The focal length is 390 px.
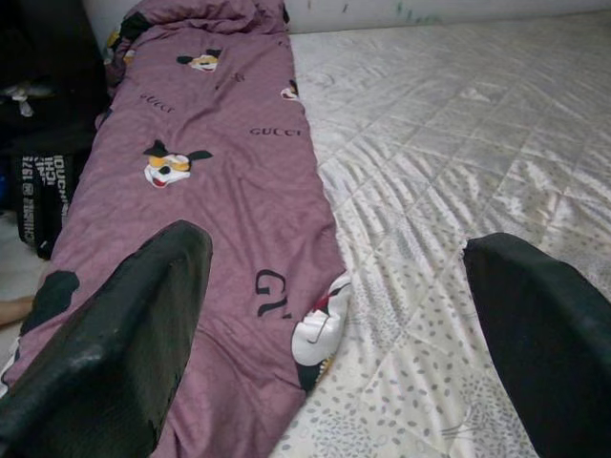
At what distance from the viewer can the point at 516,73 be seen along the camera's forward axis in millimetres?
1032

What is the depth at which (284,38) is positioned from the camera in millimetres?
1160

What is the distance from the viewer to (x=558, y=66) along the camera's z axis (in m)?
1.070

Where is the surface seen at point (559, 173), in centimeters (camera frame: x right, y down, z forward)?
(46.0, -9.4, 70.2)

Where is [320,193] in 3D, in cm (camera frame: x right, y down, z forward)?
(2.5, -5.3, 64.9)

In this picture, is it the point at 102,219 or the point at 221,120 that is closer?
the point at 102,219

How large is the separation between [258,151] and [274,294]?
34.7 cm

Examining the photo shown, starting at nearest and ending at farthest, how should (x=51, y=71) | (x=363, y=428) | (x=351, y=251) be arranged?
1. (x=363, y=428)
2. (x=351, y=251)
3. (x=51, y=71)

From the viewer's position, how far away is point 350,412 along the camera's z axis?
0.401m

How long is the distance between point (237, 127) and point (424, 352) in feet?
1.870

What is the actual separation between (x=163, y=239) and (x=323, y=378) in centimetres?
39.0

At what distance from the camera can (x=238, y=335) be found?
0.408m

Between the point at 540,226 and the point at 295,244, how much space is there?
38.2 centimetres

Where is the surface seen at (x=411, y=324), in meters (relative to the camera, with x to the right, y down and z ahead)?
(0.131, 0.122, 0.477)

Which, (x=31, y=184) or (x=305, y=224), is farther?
(x=31, y=184)

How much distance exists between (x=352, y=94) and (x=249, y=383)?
0.762m

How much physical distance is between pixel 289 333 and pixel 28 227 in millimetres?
950

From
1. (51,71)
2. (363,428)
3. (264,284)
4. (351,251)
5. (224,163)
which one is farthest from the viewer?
(51,71)

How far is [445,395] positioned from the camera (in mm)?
413

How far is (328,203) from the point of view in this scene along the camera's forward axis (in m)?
0.634

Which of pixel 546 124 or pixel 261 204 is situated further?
pixel 546 124

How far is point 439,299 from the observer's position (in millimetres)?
505

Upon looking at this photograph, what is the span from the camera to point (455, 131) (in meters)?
0.817
